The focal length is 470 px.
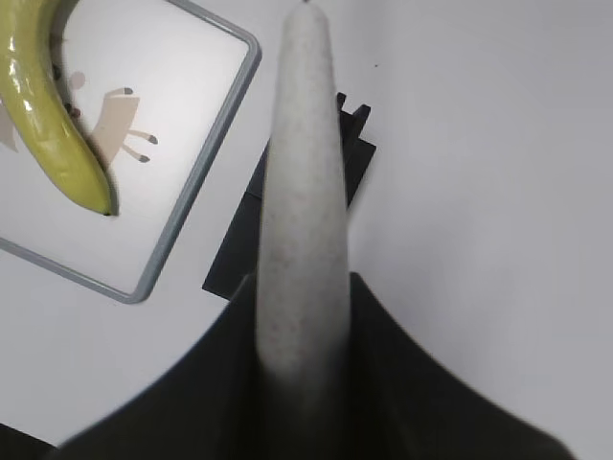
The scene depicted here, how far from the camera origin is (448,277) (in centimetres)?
37.6

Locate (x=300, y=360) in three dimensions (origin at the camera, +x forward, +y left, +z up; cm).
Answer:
(8.4, 0.1, -2.6)

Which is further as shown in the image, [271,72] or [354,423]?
[271,72]

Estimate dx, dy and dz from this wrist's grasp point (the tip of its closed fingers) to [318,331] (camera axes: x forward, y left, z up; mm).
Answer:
(-36, -3, 4)

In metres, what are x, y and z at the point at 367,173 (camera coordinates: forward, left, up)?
(0.366, -0.046, 0.030)

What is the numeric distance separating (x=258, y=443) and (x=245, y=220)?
0.923ft

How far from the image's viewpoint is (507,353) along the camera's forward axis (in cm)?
38.4

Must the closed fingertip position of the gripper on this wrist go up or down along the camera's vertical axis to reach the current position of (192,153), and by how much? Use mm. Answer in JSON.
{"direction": "up", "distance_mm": 69}

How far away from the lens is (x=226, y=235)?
14.30 inches

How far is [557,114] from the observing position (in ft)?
1.212

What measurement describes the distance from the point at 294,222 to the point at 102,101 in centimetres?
30.7

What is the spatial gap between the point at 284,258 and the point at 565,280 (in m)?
0.365

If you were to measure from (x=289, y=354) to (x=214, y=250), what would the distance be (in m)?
0.290

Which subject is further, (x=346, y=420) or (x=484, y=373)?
(x=484, y=373)

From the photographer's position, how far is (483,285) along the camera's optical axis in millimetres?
378

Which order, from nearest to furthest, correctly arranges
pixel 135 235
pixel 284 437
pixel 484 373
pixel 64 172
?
pixel 284 437
pixel 64 172
pixel 135 235
pixel 484 373

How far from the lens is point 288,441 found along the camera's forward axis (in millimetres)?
83

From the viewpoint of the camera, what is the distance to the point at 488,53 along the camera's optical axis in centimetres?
36.2

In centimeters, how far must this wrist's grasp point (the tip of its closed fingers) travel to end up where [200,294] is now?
26.3

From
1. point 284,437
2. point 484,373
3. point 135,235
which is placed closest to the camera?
point 284,437

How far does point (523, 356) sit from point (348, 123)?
0.864ft

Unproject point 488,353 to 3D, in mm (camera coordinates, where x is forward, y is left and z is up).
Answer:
(383, -145, -114)

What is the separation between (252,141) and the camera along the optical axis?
36.0cm

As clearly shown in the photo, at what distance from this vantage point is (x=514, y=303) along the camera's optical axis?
0.381 meters

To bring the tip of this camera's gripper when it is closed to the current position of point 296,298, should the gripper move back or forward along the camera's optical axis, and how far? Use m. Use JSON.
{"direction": "back", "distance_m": 0.035}

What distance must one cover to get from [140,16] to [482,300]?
1.108 ft

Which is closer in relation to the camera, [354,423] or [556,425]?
[354,423]
